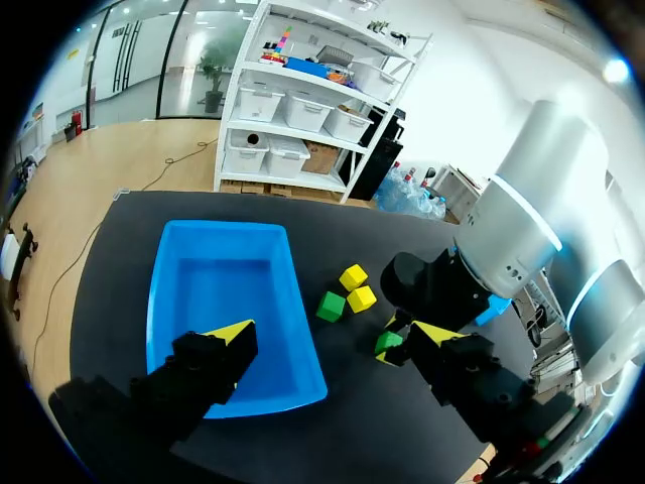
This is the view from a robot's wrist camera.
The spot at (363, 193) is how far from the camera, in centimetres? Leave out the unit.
202
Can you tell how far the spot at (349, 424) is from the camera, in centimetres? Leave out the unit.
20
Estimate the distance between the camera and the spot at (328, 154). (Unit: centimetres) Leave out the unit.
164
